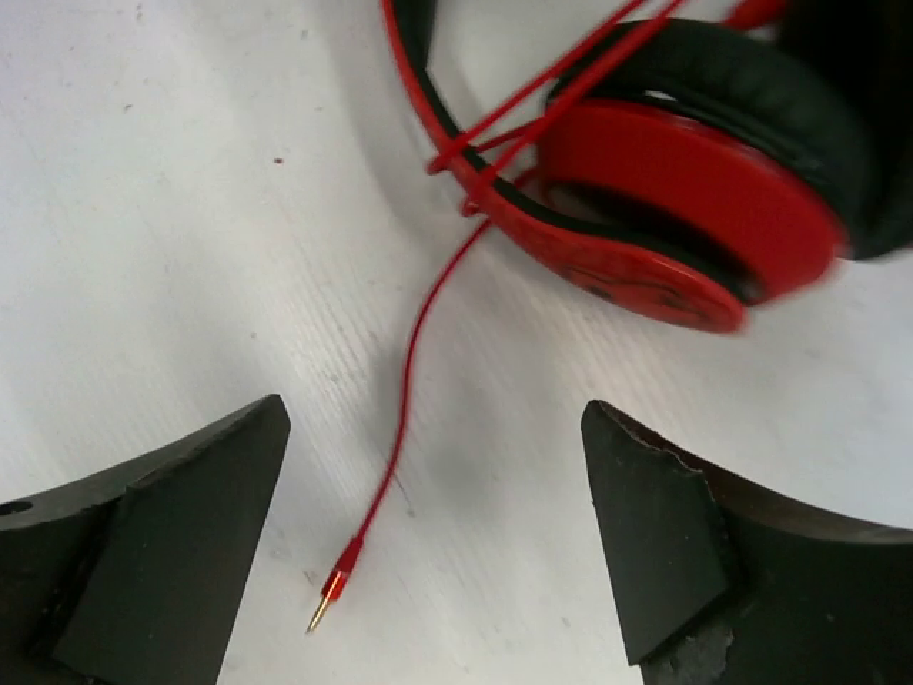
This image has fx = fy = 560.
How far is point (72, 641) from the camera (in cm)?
6.9
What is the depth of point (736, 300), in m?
0.139
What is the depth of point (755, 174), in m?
0.120
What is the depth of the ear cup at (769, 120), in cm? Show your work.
Physical size ≈ 6.2 cm
Edges: (640, 49), (873, 178)
Apparent size = √((873 - 640)² + (178 - 49)²) = 266 px
Depth = focal length × physical size / apparent size = 560 × 6.2 / 266 = 13.1 cm
